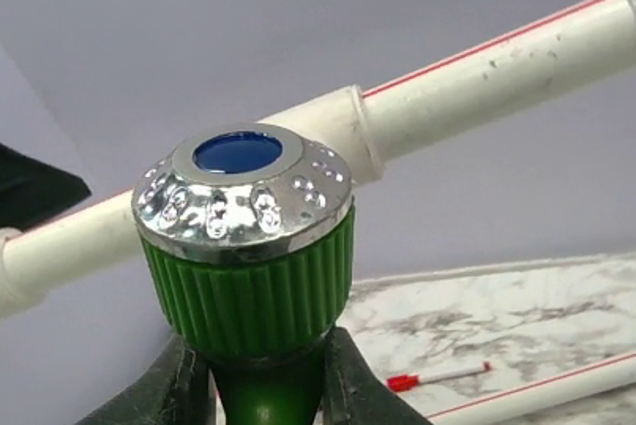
<question>Suppose the wrist-camera picture is spun 180 degrees. Of the white red-striped pipe seen at x=502, y=46 or the white tee fitting seen at x=340, y=124, which ends up closer to the image's bottom?</question>
<answer>the white red-striped pipe</answer>
<question>Which way, left or right, would I slide the gripper in a photo edit to move it away from the white red-striped pipe seen at x=502, y=46?</question>
<answer>left</answer>
<question>If the image is turned a quarter turn counterclockwise, does the white red-striped pipe seen at x=502, y=46 end up higher or lower than the white tee fitting seen at x=340, y=124?</question>
<answer>higher</answer>
<question>Scanning this photo from top to bottom, which of the white red-striped pipe seen at x=502, y=46 or the white tee fitting seen at x=340, y=124 do you reach last?</question>
<answer>the white tee fitting</answer>
